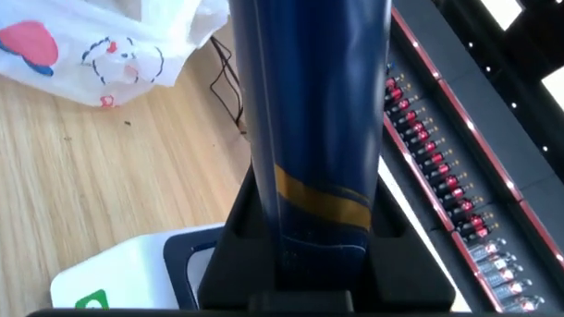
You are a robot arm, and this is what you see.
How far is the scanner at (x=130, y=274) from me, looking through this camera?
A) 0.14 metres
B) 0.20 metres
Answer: A
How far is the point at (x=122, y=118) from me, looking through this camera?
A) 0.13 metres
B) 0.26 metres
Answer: B
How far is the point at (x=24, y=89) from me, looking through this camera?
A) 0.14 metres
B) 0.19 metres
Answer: B
